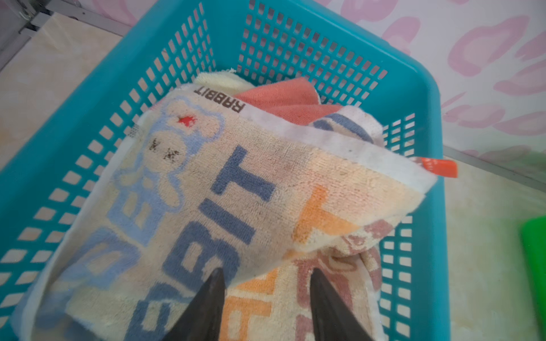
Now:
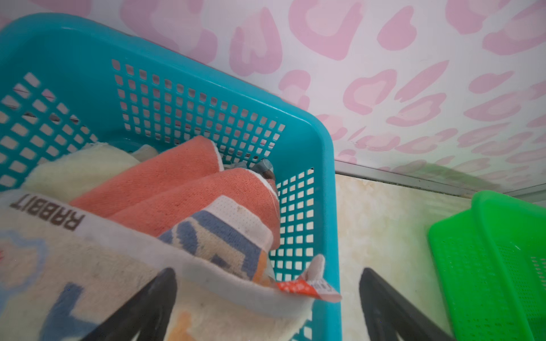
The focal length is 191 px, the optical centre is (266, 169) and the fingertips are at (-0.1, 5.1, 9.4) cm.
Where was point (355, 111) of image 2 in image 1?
[458, 71]
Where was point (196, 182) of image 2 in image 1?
[309, 105]
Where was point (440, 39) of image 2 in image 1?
out of view
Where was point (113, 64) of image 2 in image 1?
[250, 2]
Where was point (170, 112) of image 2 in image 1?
[280, 54]
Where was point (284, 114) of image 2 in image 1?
[390, 59]
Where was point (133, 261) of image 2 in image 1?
[282, 139]
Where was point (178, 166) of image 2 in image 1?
[289, 95]
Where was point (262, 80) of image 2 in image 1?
[369, 27]
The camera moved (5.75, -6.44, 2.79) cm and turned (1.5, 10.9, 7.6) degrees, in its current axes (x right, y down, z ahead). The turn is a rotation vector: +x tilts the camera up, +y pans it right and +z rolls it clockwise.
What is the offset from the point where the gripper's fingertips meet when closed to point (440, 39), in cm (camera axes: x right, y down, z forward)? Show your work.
Same point in image 1: out of view, so can't triangulate
Depth by eye: about 17.9 cm
Right of the camera: about 16.4 cm
Down from the camera: about -11.5 cm
Offset = (right, down, depth) - fingertips = (16.4, -11.5, 17.9) - (-0.1, 5.1, 9.4) = (16.5, -16.6, 8.5) cm
Between the fingers? no
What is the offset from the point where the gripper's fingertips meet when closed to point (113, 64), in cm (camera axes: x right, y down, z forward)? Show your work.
Same point in image 1: (250, 2)
Lens distortion: small
Without the rotation = (250, 2) rotated by (-1.5, -10.9, -7.6) degrees = (191, 9)
Parallax in x = 191 - 113 = 78 px
Pixels from centre = 191 - 266 = -75 px
Depth = (focal length * move right - pixels from centre * move ahead) / parallax = (191 * 5.75 - (-75) * 2.79) / 78 = (1098.25 - (-209.25)) / 78 = 1307.5 / 78 = 16.8 cm
Right of the camera: about -13.5 cm
Down from the camera: about -8.7 cm
Offset = (right, down, depth) - fingertips = (-13.5, -8.7, 16.8) - (-0.1, 5.1, 9.4) = (-13.4, -13.8, 7.4) cm
Between the fingers? no
